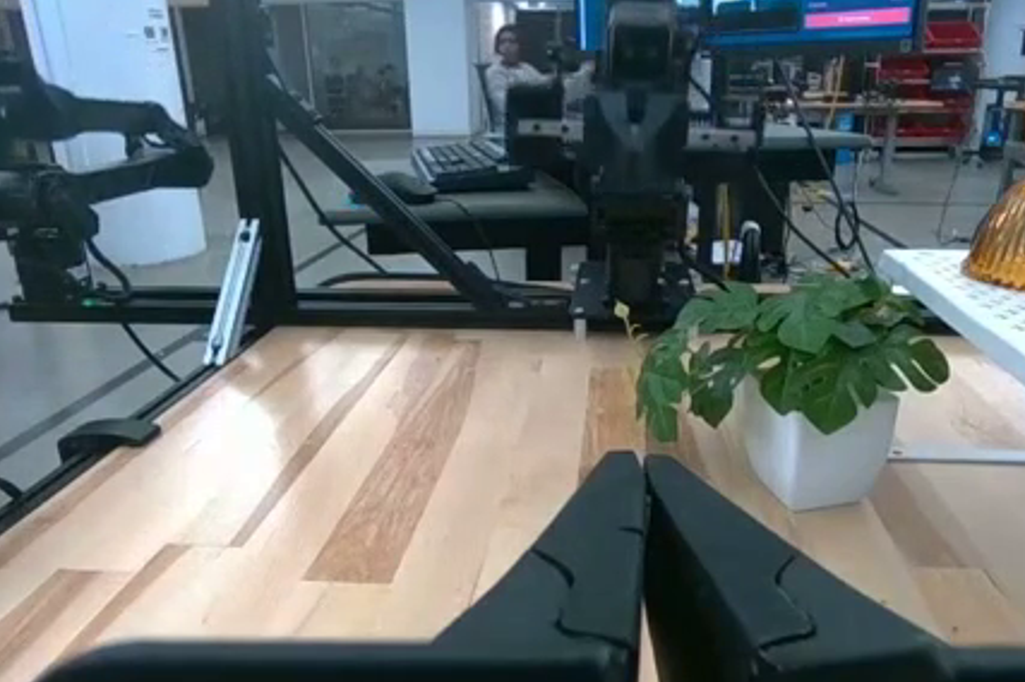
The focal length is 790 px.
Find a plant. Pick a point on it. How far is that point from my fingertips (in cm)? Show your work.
Where the fingertips would meet: at (644, 488), depth ≈ 10.9 cm
Plant: at (831, 344), depth ≈ 39.4 cm
Ahead = object depth - fingertip depth = 39.4 - 10.9 = 28.5 cm
Right of the fingertips ≈ 12.2 cm
Down from the fingertips ≈ -2.3 cm
Distance = √(ahead² + right² + down²) = √(28.5² + 12.2² + (-2.3)²) = 31.1 cm
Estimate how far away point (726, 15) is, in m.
1.120
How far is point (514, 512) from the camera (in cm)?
45.5
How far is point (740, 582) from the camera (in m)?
0.068
